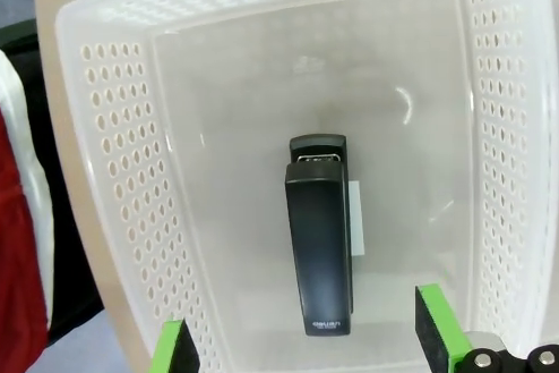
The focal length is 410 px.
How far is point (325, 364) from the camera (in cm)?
29.2
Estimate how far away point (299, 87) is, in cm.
22.9
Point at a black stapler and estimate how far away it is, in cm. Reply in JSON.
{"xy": [320, 245], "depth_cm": 20.5}
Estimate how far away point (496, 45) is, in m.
0.177
